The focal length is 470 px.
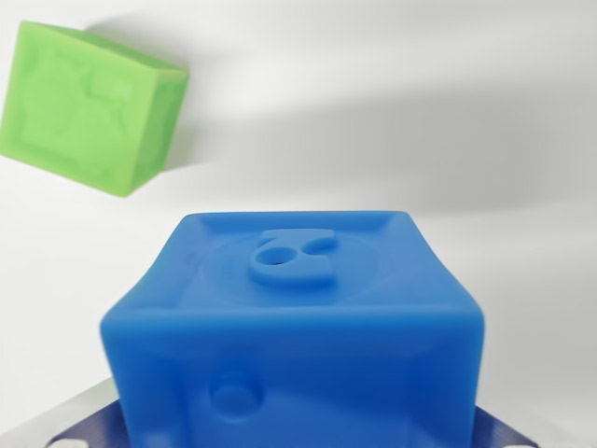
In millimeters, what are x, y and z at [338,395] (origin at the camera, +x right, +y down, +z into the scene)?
(5, 26, 74)

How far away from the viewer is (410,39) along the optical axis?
0.740 feet

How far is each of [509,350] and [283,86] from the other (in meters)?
0.195

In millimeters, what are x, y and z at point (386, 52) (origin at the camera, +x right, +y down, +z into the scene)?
(39, -83, 227)

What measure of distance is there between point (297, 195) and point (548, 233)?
0.135 metres

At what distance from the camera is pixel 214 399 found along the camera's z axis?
0.073m

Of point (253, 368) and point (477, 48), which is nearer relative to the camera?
point (253, 368)

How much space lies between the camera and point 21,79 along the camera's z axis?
0.184 m

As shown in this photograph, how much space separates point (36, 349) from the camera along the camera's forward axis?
0.906ft

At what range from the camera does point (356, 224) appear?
0.107 meters

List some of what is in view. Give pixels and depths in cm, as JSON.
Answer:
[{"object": "blue cube", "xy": [298, 328], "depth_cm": 6.9}, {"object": "green cube", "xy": [89, 107], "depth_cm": 18.7}, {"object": "plain white table", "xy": [420, 121], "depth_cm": 23.7}]

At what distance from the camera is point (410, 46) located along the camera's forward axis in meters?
0.226

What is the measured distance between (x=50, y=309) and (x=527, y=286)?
267 millimetres

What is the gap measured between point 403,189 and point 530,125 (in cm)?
6.9

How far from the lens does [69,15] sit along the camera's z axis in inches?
8.79

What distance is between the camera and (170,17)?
8.78 inches

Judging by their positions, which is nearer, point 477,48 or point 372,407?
point 372,407
